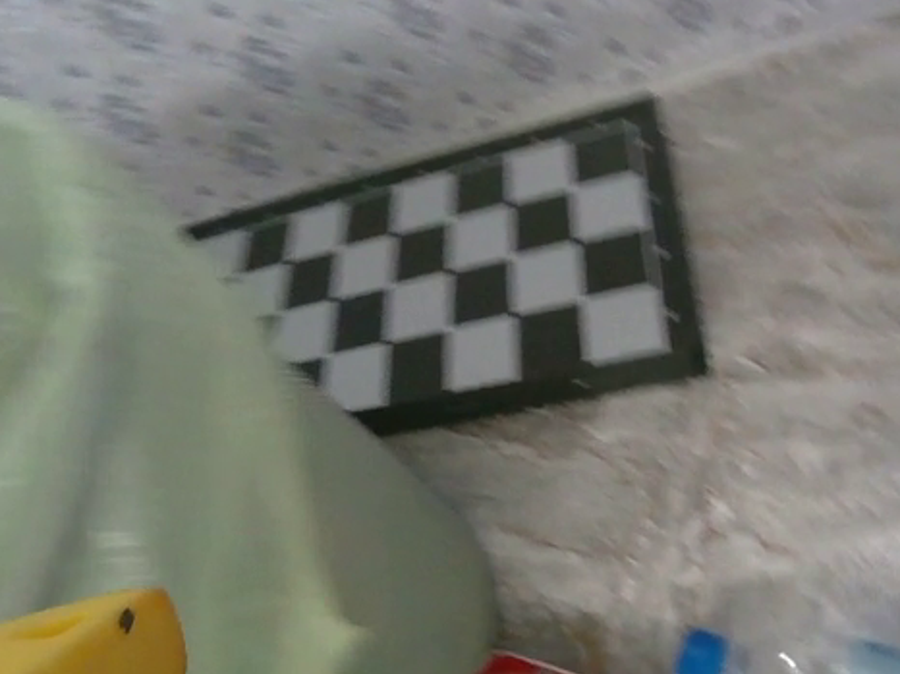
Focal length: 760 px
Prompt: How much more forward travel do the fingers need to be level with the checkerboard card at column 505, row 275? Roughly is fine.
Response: 0.34m

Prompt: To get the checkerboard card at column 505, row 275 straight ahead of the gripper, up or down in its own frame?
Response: down

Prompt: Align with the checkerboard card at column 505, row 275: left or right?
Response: left

